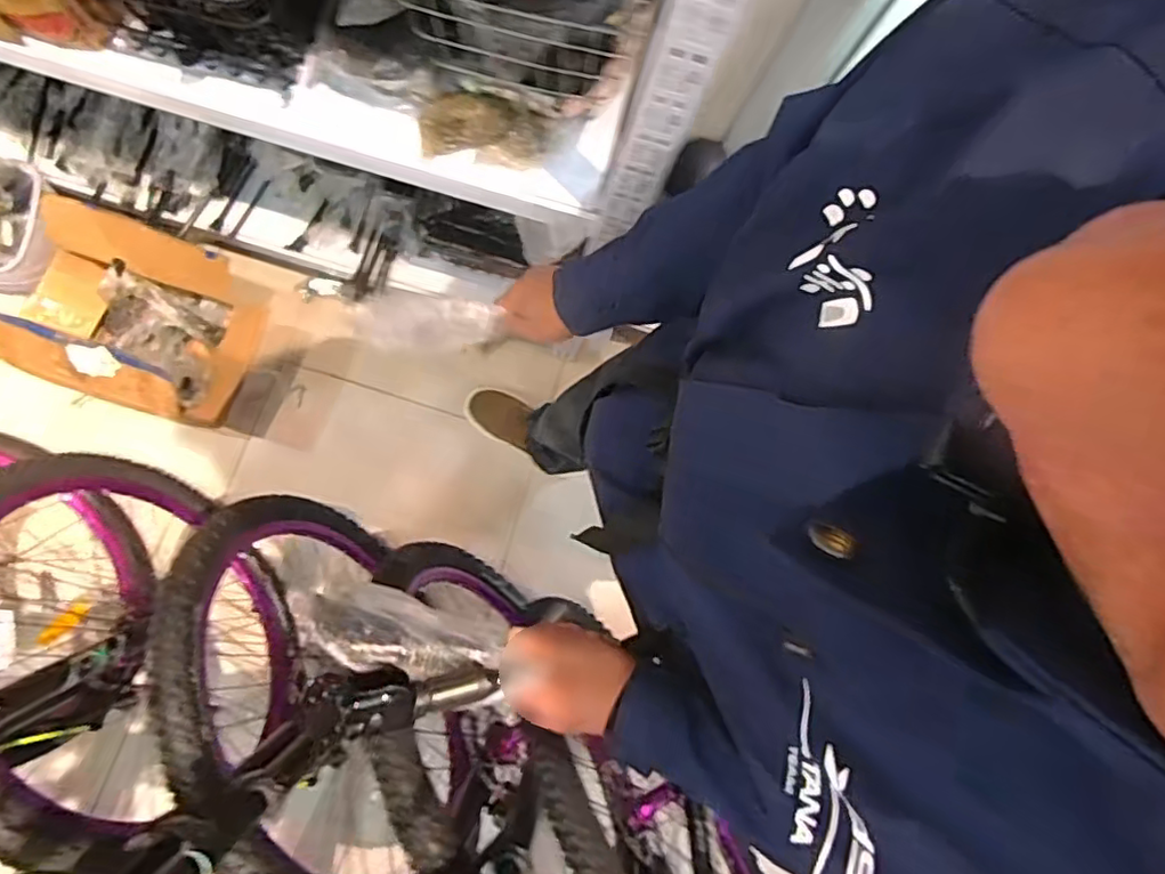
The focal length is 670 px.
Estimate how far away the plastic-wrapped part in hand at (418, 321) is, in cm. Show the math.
Edge pixels: (351, 319), (499, 325)
Real span: about 15.8 cm
Apparent span = sqrt((499 - 351)^2 + (325 - 319)^2) = 148 px
Distance from the camera = focal length * real span / apparent span = 670 * 15.8 / 148 = 71.5 cm
